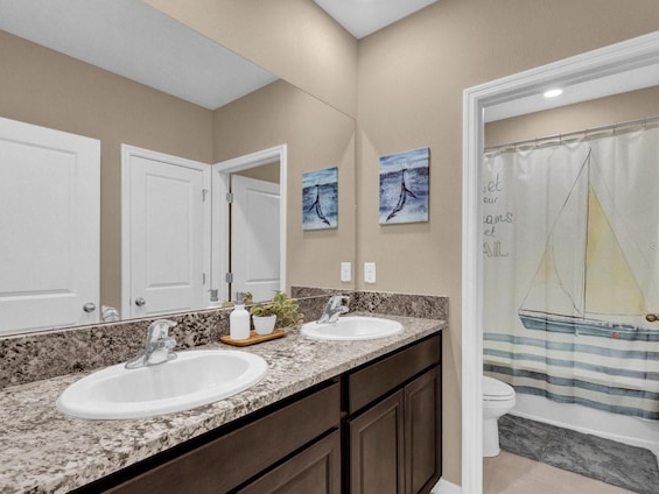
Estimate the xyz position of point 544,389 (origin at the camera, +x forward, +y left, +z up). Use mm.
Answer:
(2740, -1568, -1046)

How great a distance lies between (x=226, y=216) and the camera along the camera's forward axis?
1514mm

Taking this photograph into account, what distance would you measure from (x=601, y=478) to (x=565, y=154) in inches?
79.0

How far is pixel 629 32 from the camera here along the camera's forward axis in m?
1.43

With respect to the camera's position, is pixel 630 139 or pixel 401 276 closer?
pixel 401 276

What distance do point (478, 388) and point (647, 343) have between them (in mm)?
1399

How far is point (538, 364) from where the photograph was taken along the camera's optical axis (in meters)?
2.76

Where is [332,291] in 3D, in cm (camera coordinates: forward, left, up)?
(207, -2, -25)

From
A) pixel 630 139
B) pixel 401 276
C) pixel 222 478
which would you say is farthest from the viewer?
pixel 630 139

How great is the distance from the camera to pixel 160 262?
1.28 metres

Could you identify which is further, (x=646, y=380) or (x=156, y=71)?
(x=646, y=380)

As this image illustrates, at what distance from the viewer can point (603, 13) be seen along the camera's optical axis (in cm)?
148

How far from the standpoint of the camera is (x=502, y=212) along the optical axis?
9.49ft

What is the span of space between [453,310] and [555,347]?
4.52 ft

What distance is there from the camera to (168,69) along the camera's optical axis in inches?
51.6

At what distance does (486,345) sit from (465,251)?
157 centimetres

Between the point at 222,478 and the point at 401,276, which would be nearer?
the point at 222,478

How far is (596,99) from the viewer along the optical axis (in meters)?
2.66

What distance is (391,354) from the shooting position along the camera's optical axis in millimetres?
1458

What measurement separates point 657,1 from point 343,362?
1.73 m

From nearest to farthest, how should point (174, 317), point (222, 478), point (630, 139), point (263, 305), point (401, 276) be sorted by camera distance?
point (222, 478), point (174, 317), point (263, 305), point (401, 276), point (630, 139)

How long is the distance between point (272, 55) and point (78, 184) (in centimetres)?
108

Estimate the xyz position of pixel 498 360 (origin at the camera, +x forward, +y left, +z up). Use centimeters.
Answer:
(294, -133, -90)
